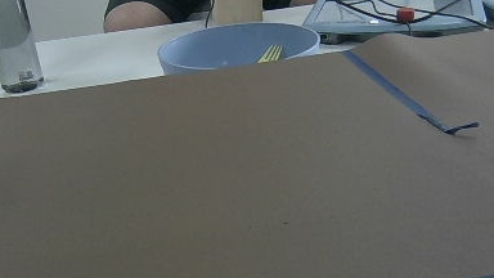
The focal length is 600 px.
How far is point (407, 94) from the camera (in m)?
0.519
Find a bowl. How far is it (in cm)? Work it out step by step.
Position in the image: (232, 44)
Edge pixels: (158, 55), (316, 34)
Size in the image = sqrt((316 - 158)^2 + (55 - 34)^2) = 159 px
Physical size: about 19.6 cm
Depth = focal length * physical size / size in the image = 600 * 19.6 / 159 = 74.0 cm
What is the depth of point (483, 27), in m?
0.938
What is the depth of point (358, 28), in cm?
97.9
